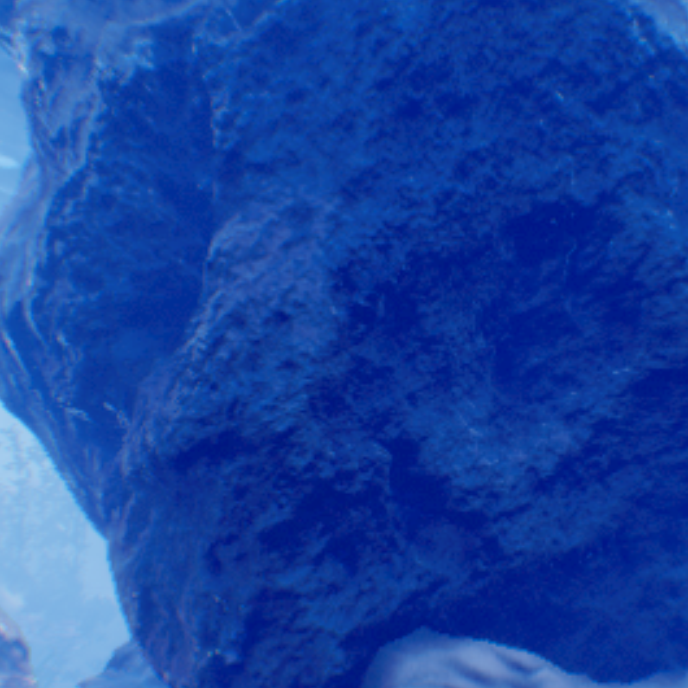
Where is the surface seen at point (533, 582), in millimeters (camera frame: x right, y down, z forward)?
(1821, 2293, 7609)

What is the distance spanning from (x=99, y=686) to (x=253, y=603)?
432cm

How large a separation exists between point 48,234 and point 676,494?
21.9 feet

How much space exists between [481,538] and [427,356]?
176cm

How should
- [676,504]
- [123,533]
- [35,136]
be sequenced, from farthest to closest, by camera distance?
[35,136] → [123,533] → [676,504]

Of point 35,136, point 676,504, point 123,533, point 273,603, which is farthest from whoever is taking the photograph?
point 35,136

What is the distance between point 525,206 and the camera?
755 centimetres

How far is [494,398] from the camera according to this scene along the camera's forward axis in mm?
7954

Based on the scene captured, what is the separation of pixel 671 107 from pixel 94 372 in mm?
6096

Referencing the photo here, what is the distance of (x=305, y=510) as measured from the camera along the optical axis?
7.08 metres

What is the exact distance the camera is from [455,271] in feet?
25.2

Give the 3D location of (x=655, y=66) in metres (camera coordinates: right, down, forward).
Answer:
(2.87, -2.53, 7.44)

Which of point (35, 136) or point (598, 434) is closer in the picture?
point (598, 434)

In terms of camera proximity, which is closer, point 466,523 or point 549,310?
point 466,523

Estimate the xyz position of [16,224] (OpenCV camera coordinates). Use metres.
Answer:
(-3.54, -1.28, 10.25)

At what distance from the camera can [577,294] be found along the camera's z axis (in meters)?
7.86

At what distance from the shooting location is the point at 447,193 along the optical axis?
7589 millimetres

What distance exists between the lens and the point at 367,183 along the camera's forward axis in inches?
300

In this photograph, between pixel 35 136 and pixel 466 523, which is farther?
pixel 35 136

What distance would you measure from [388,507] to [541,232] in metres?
2.91

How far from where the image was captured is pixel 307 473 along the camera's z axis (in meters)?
7.01

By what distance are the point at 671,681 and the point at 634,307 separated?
352cm

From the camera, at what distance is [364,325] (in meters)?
7.43
